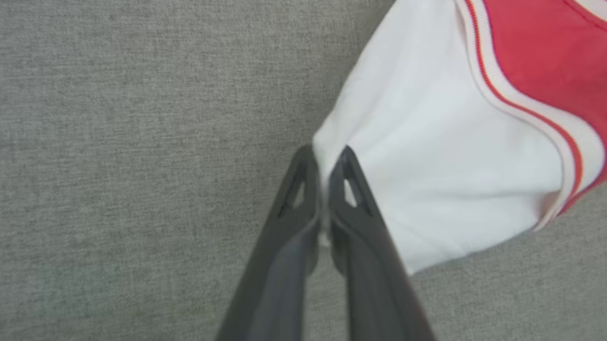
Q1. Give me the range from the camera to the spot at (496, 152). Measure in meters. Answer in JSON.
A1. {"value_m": 0.159}

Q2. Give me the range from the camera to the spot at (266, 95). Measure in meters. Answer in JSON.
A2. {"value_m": 0.161}

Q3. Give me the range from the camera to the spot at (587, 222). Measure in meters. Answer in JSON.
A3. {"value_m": 0.203}

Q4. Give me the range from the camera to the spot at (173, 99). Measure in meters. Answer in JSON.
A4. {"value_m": 0.152}

